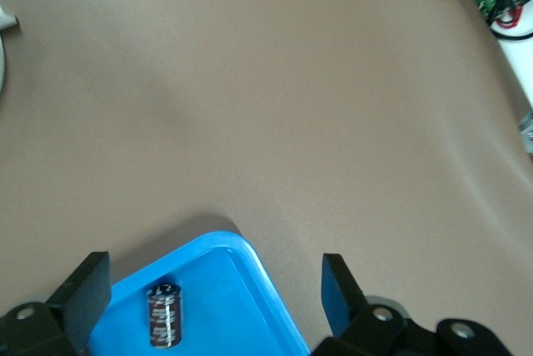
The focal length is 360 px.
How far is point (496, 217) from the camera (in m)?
0.379
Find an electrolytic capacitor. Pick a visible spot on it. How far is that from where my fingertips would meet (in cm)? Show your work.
Where the fingertips would meet: pixel (216, 272), depth ≈ 16.4 cm
Electrolytic capacitor: pixel (164, 318), depth ≈ 29.4 cm
Forward = object depth - fingertip depth = 29.4 - 16.4 = 13.0 cm
Right of the fingertips ≈ -5.0 cm
Down from the fingertips ≈ 8.7 cm
Total distance = √(forward² + right² + down²) = √(13.0² + (-5.0)² + 8.7²) = 16.4 cm
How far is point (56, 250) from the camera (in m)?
0.321
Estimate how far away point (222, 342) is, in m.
0.338
